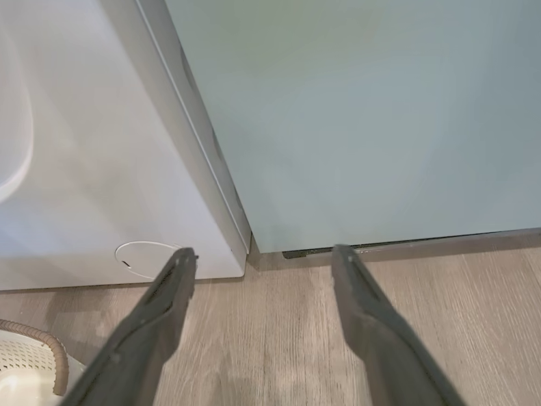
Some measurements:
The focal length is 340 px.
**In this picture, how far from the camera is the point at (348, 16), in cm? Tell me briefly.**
Measured from the camera, the point at (348, 16) is 21.2cm away.

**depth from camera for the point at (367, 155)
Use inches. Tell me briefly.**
The camera is separated from the point at (367, 155) by 12.0in.

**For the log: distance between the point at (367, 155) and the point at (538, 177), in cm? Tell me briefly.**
The distance of the point at (367, 155) from the point at (538, 177) is about 18.4cm.

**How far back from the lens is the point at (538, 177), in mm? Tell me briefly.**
The distance between the lens and the point at (538, 177) is 334mm.

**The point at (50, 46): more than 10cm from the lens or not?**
yes

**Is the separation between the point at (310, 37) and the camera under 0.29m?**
yes

